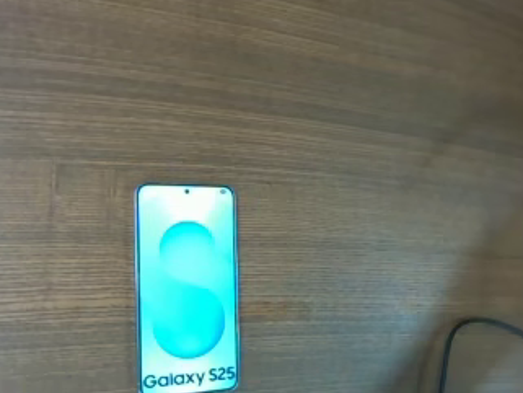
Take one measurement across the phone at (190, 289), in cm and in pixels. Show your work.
True size ≈ 6.9 cm
Endpoints: (138, 291), (237, 289)
Size in the image = √((237 - 138)² + (291 - 289)²) = 99 px
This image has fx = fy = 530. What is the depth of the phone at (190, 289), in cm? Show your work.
Distance = focal length · true size / size in the image = 530 · 6.9 / 99 = 36.9 cm
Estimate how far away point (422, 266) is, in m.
0.461
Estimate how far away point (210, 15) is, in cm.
38.9
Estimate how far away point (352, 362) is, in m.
0.428
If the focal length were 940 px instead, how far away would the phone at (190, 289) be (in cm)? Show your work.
Distance = focal length · true size / size in the image = 940 · 6.9 / 99 = 65.5 cm
